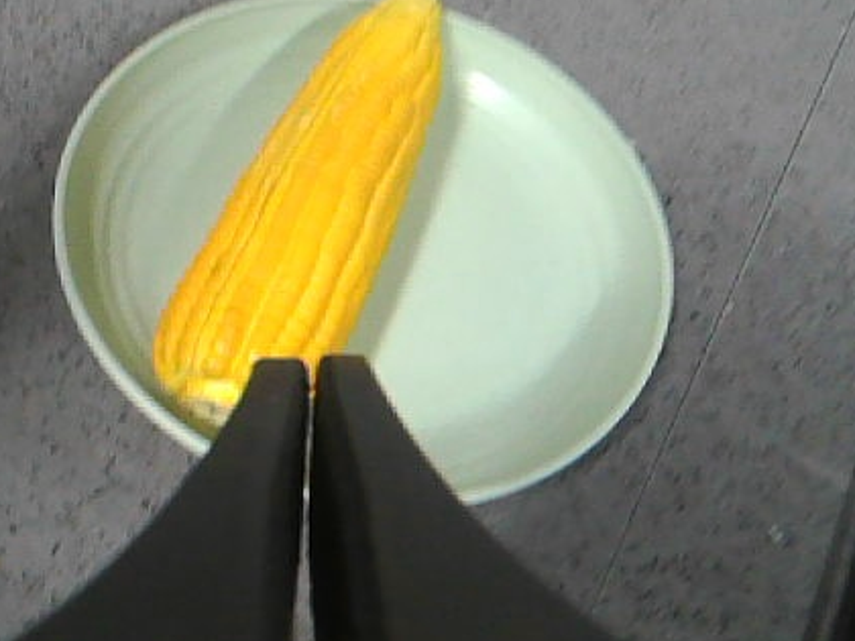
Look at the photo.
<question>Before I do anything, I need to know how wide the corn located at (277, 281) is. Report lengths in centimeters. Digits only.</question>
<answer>4.8</answer>
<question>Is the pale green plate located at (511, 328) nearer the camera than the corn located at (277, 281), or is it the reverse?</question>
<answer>corn</answer>
